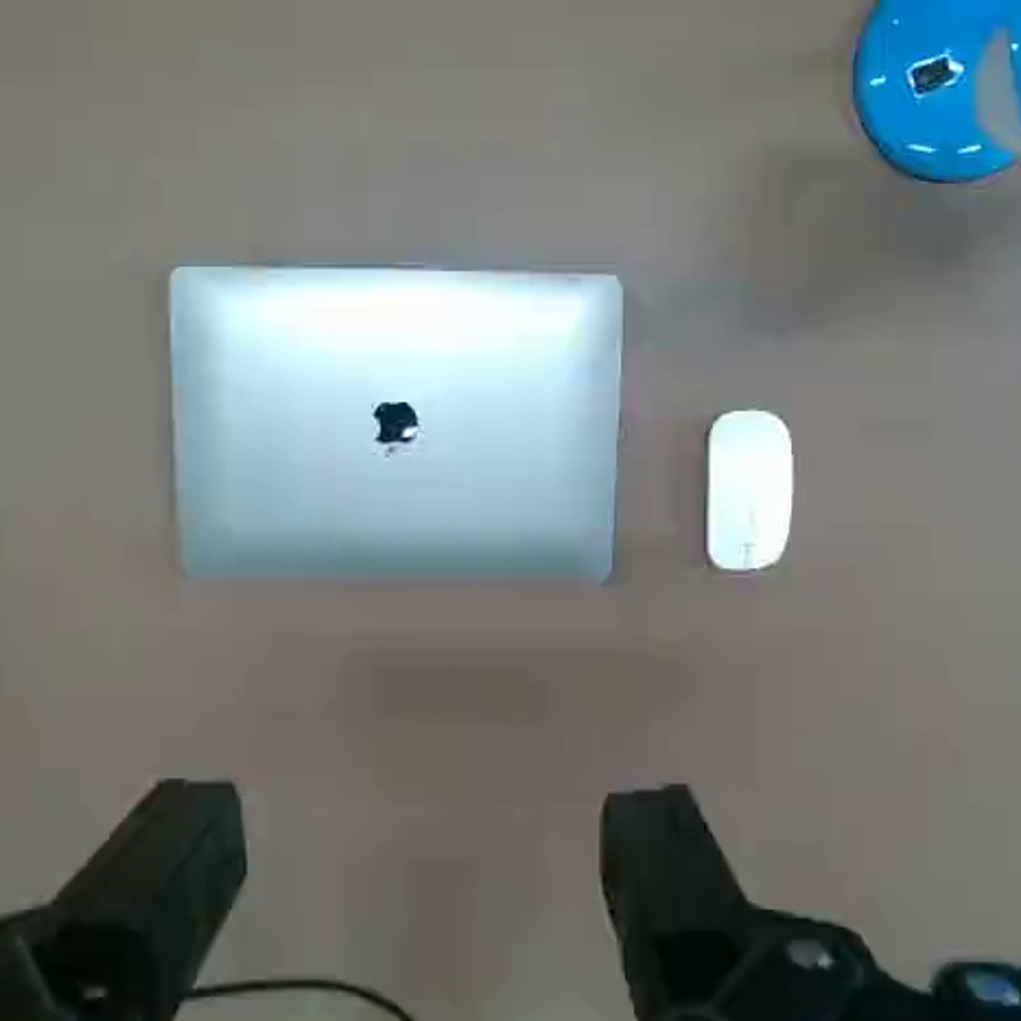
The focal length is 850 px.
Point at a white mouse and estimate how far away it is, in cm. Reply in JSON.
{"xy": [748, 488], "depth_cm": 58.9}
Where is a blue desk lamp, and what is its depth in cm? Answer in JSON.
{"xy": [945, 86], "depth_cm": 54.4}
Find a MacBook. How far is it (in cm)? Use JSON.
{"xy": [396, 427], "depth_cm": 58.2}
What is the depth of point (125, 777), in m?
0.626
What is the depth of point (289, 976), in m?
0.655
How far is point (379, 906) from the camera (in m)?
0.647
